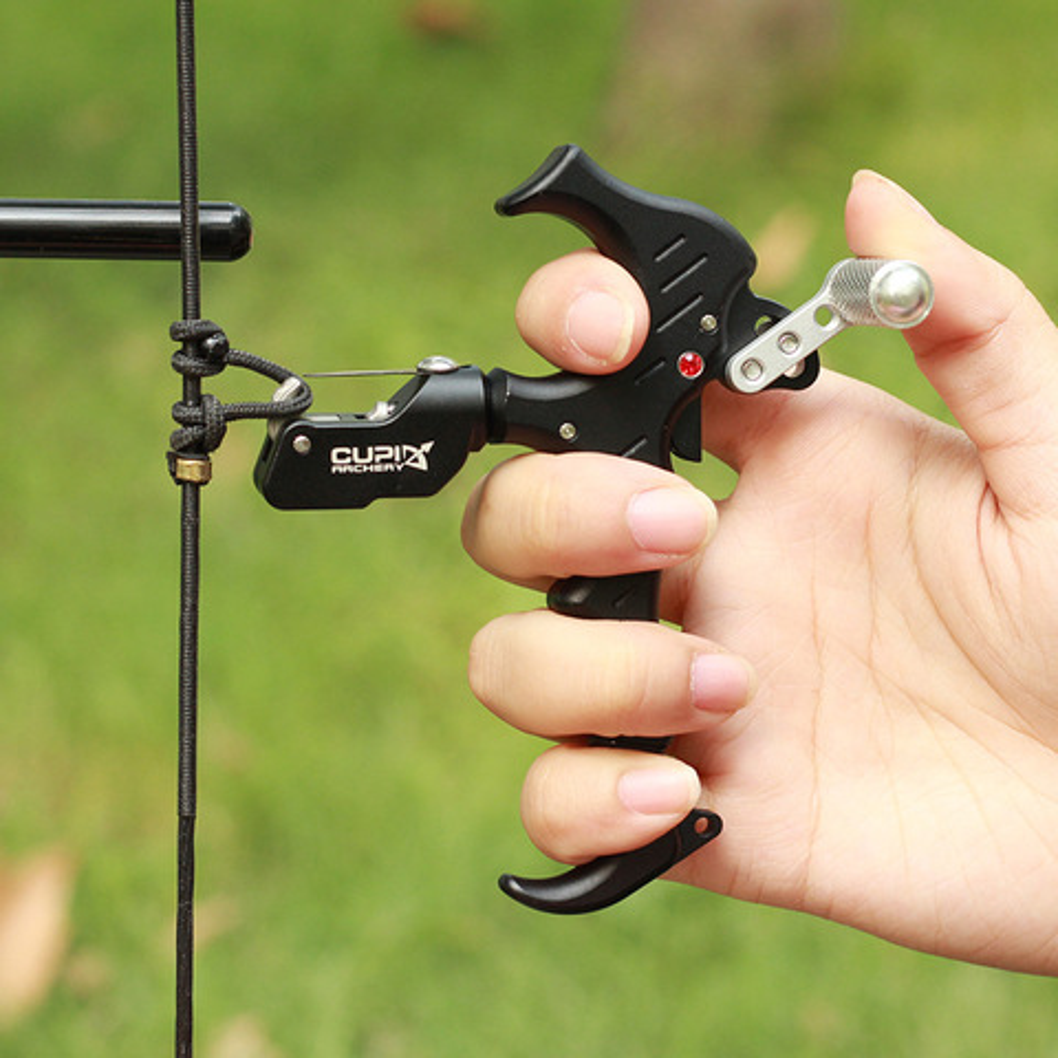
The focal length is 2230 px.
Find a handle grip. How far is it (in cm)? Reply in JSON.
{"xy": [633, 424], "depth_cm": 32.8}
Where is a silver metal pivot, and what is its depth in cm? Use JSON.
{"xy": [834, 316], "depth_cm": 32.4}
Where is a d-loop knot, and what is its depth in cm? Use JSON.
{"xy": [203, 411], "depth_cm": 31.1}
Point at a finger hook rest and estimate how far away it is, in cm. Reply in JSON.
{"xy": [613, 871], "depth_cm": 33.7}
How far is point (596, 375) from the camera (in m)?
0.327
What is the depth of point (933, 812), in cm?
35.9
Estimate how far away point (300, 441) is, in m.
0.316
